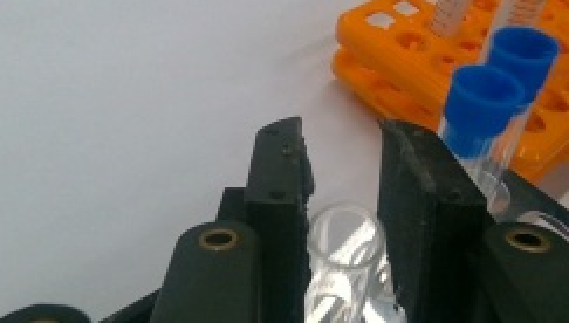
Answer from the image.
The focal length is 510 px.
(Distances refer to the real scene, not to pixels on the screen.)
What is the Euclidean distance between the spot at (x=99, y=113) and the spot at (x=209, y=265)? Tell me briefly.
Roughly 0.22 metres in a straight line.
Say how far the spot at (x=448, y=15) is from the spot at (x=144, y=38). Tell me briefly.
It comes to 0.18 metres.
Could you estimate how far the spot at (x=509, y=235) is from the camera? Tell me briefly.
Somewhere near 0.07 metres.
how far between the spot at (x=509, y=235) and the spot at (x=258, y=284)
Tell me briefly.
Close to 0.04 metres.
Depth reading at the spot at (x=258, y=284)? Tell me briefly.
That's 0.06 metres.
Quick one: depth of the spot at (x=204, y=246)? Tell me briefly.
Around 0.07 metres.
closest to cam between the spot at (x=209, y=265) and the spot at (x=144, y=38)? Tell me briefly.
The spot at (x=209, y=265) is closer to the camera.
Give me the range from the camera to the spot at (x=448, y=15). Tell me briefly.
About 0.25 metres from the camera.
